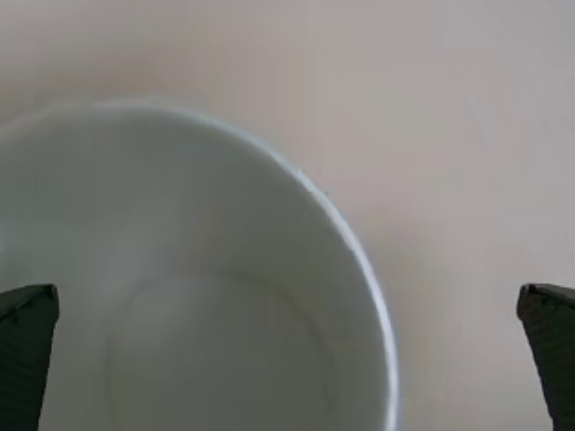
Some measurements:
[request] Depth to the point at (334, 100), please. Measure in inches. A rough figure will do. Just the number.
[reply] 7
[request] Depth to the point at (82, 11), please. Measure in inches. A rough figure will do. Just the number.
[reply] 8
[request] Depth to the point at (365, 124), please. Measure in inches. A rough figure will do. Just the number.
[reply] 7
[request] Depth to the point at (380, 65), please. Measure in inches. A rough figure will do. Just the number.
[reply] 8
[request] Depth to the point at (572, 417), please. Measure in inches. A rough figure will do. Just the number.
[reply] 4
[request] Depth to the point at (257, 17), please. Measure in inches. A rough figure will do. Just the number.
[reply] 8
